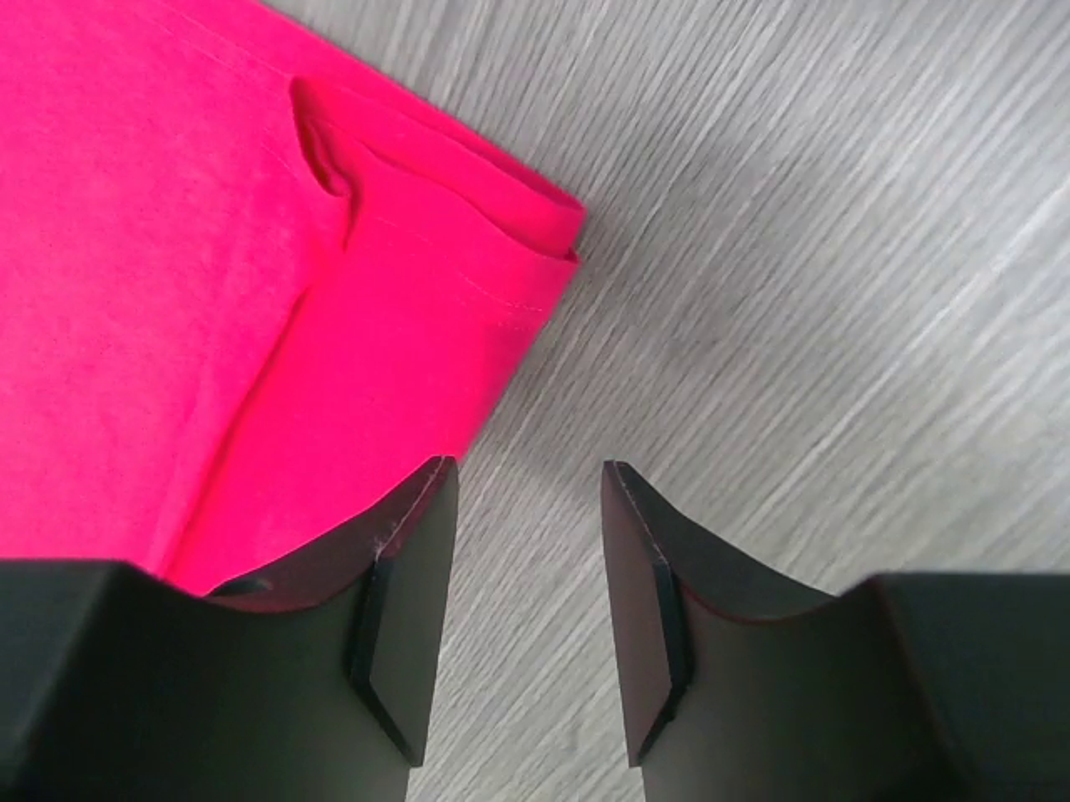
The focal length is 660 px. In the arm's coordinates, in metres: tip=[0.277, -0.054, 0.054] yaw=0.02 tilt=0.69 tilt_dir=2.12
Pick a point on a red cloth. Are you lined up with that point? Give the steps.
Red cloth: pixel (280, 283)
Spot straight below the gripper: (585, 422)
Offset right in the picture ≈ -0.095 m
Offset up in the picture ≈ 0.037 m
Picture right, in the arm's axes = (cos(yaw), sin(yaw)) = (cos(0.02), sin(0.02)) = (1.000, 0.020)
Picture up, in the arm's axes = (-sin(yaw), cos(yaw)) = (-0.020, 1.000)
Move = offset right * picture right + offset up * picture up = -0.095 * (1.000, 0.020) + 0.037 * (-0.020, 1.000) = (-0.096, 0.035) m
Target = tip + move = (0.277, -0.054) + (-0.096, 0.035) = (0.181, -0.019) m
Length of the move = sqrt((-0.096)^2 + 0.035^2) = 0.102 m
Lined up (within 0.02 m)? 0.102 >= 0.02, so no
